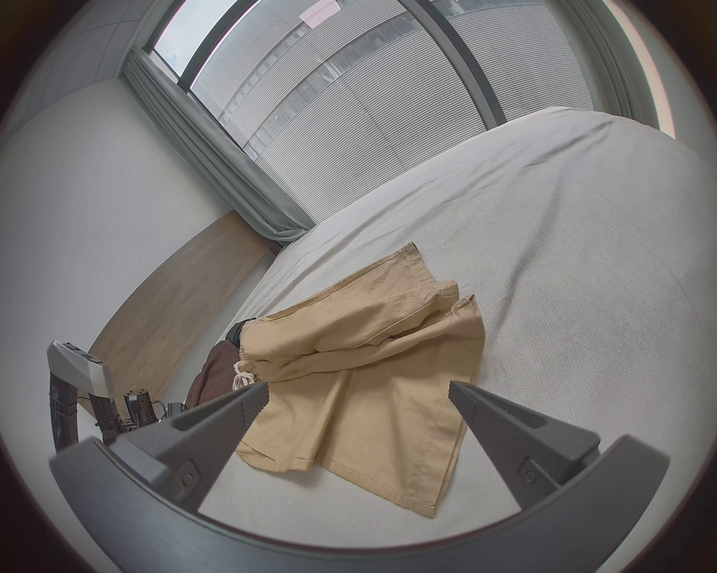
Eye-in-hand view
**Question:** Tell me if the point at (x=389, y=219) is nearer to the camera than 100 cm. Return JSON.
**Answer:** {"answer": true}

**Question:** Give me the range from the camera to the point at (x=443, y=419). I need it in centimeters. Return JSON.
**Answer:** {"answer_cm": 13.8}

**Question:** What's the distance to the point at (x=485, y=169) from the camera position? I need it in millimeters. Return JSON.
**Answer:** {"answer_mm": 401}

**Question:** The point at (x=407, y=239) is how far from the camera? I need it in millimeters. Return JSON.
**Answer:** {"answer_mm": 395}

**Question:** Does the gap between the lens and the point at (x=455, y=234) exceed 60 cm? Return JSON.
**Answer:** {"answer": false}

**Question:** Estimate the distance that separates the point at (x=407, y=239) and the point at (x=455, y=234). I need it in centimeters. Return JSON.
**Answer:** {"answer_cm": 10.7}

